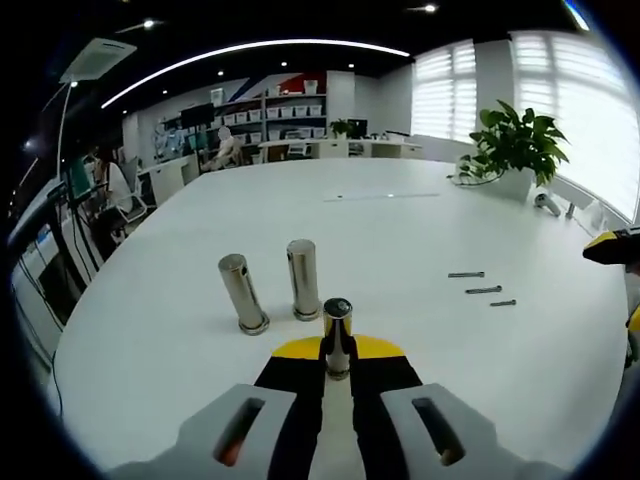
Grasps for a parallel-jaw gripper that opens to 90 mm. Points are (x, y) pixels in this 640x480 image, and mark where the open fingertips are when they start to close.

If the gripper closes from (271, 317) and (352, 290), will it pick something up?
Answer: No

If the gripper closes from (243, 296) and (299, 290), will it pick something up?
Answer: No

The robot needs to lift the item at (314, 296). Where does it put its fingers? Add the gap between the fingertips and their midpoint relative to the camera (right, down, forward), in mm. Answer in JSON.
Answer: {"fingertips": [[276, 283], [331, 278]], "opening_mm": 41, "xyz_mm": [-22, 28, 154]}

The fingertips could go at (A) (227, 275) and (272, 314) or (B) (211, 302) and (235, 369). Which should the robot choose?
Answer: A

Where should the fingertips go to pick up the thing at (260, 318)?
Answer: [[208, 304], [279, 288]]

